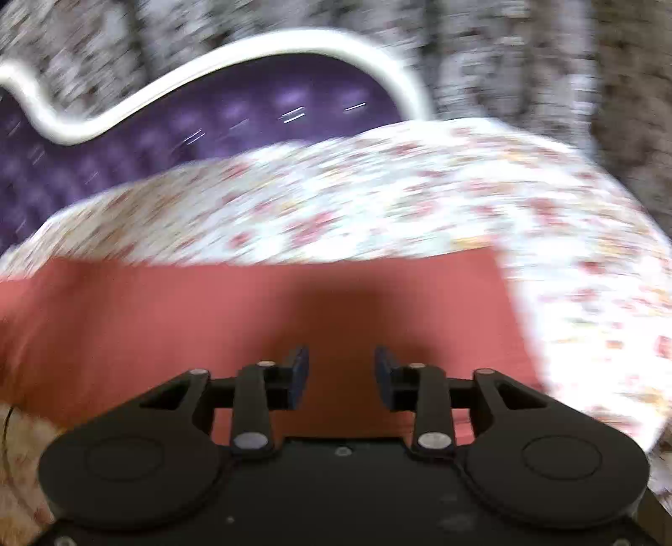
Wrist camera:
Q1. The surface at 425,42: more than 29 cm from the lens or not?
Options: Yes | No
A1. Yes

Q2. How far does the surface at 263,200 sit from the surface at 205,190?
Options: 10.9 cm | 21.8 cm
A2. 10.9 cm

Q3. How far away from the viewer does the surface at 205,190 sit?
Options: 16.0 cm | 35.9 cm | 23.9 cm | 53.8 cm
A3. 35.9 cm

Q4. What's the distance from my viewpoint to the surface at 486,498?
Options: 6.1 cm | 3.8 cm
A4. 3.8 cm

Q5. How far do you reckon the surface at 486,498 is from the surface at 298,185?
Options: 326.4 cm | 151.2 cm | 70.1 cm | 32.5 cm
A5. 32.5 cm

